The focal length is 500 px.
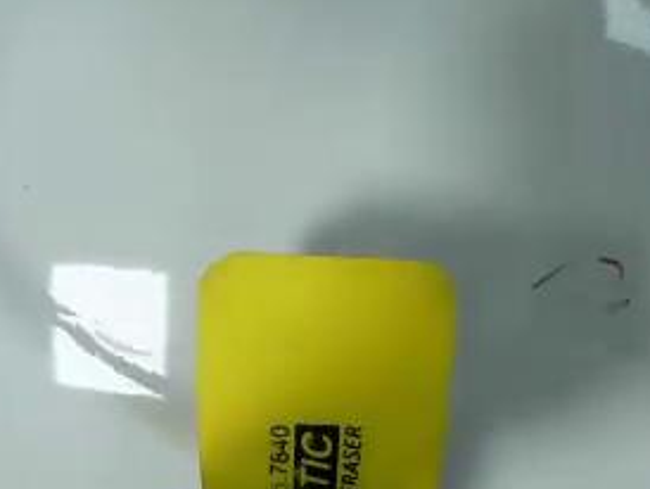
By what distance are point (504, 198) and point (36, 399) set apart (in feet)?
0.56

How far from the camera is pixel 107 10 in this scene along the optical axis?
0.14 m

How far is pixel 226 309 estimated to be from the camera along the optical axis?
8.6 centimetres

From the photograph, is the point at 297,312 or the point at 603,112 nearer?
the point at 297,312

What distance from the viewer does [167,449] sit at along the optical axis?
0.492 ft

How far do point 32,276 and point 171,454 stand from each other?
76 mm

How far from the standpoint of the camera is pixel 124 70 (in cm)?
14.5

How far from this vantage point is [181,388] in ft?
0.49

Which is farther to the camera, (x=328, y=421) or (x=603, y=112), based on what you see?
(x=603, y=112)

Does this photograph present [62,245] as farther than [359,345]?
Yes

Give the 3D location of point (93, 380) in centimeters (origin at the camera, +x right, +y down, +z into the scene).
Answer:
(-7.7, 4.4, 14.9)

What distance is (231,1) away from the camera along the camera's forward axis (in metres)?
0.14

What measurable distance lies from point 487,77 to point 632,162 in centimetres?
5.9

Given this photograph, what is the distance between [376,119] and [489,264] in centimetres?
5.6

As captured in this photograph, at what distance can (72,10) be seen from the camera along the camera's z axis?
0.14 meters

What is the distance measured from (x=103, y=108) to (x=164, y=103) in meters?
0.02

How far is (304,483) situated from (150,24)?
0.14 metres

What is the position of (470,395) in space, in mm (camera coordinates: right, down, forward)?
(47, 47, 150)

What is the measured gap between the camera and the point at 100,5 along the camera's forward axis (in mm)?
144

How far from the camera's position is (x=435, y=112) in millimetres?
146

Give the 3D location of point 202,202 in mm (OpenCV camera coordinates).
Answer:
(-36, -13, 147)
